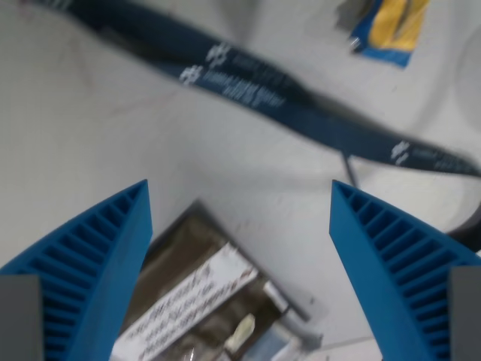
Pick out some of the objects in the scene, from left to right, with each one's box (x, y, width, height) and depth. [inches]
- dark blue lanyard: [68, 0, 413, 177], 11.2 in
- brown package with label: [112, 215, 170, 146], 14.1 in
- blue and yellow packet: [351, 0, 78, 68], 10.1 in

